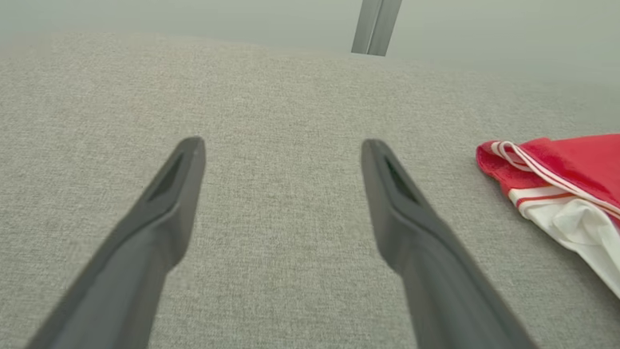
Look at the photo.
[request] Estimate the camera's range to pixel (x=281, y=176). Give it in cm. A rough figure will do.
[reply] ~28cm
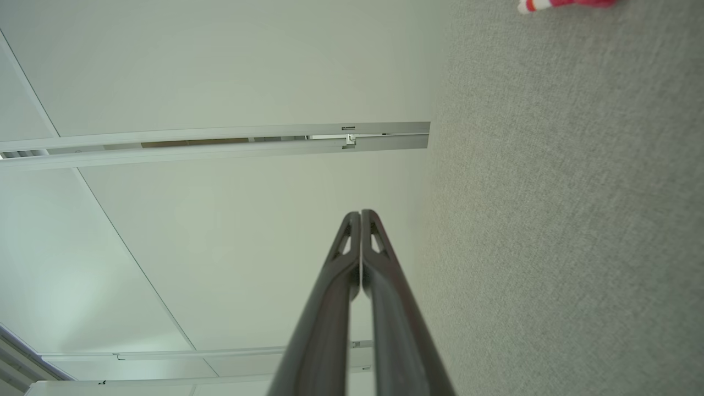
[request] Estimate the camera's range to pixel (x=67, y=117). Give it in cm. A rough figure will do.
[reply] ~66cm
